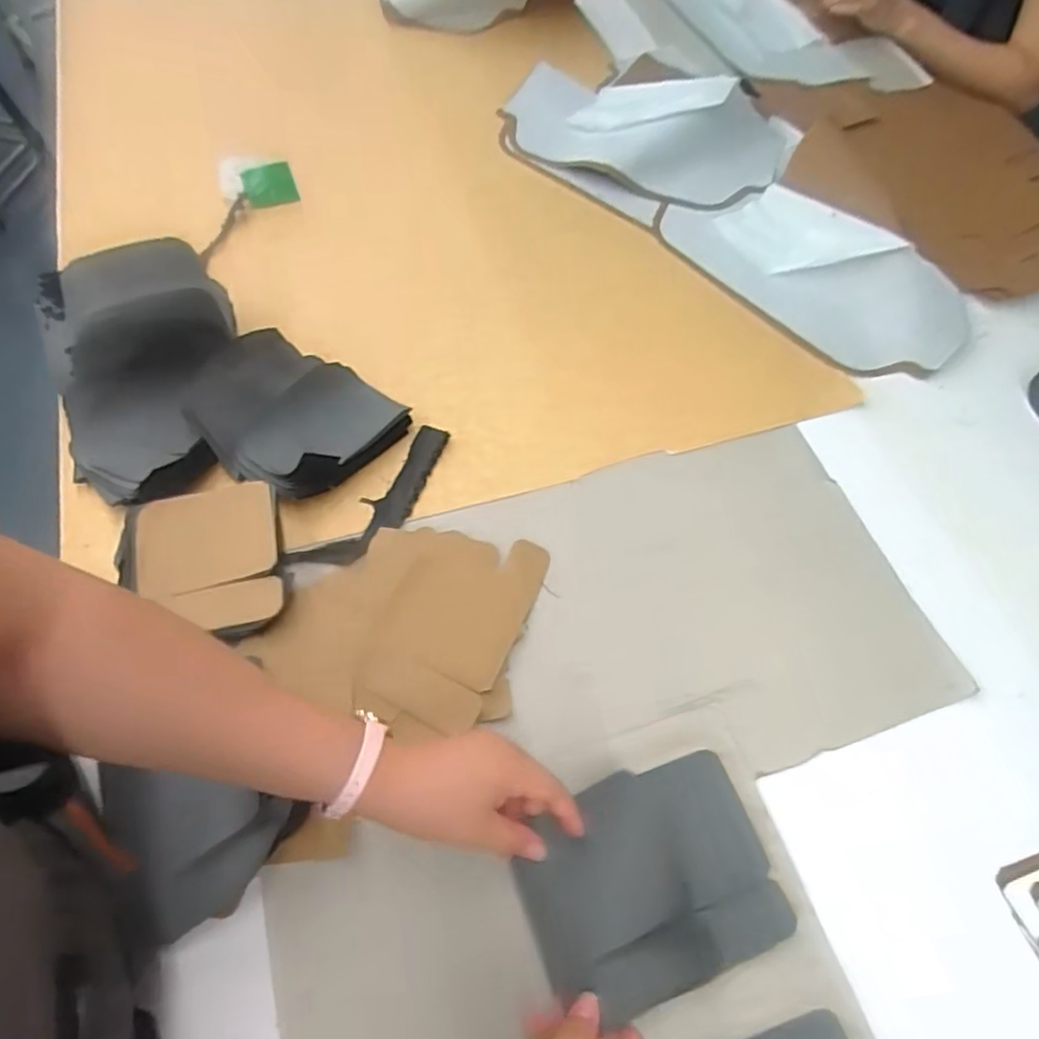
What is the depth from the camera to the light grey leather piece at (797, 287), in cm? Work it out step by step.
Opposite edges: (691, 208), (932, 373)
Actual span parallel to the image plane ≈ 34.0 cm
Apparent span = √((932 - 691)² + (373 - 208)²) = 292 px
Focal length ≈ 670 px
Depth = focal length · actual span / apparent span = 670 · 34.0 / 292 = 78.0 cm
